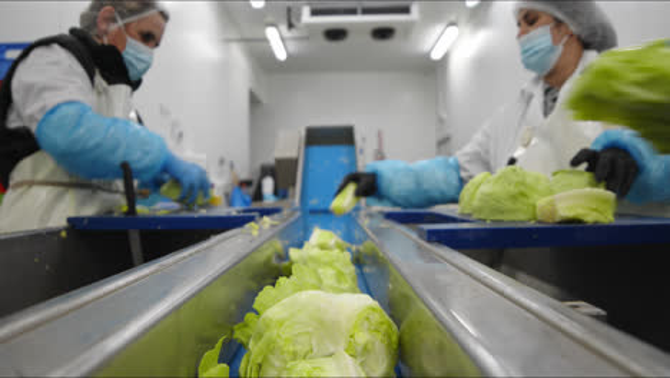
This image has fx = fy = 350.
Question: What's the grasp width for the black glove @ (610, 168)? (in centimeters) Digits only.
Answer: 8

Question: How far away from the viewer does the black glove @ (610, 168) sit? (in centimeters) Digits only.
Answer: 73

